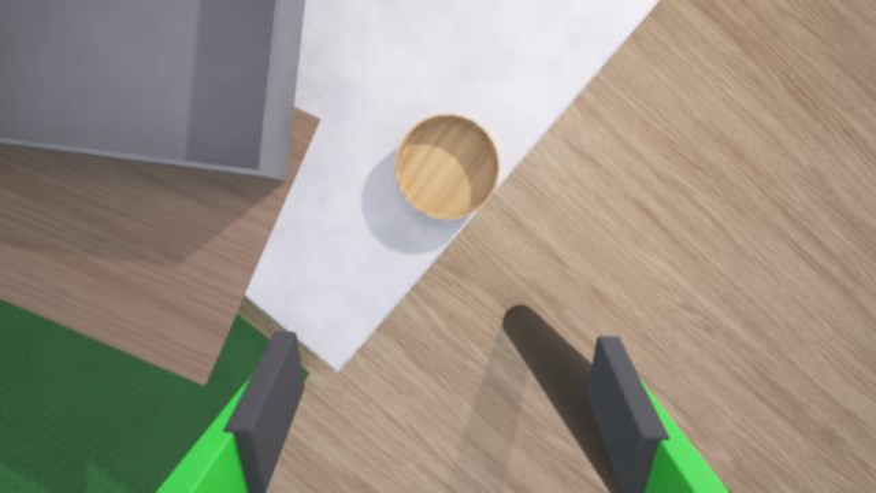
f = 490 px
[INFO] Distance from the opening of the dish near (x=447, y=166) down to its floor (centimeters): 2.0
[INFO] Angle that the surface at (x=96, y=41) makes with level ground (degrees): 0
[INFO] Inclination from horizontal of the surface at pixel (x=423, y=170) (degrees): 0
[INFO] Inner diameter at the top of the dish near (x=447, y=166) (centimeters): 7.7
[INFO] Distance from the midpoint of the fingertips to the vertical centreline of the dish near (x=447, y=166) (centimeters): 8.5
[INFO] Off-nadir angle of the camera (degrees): 4
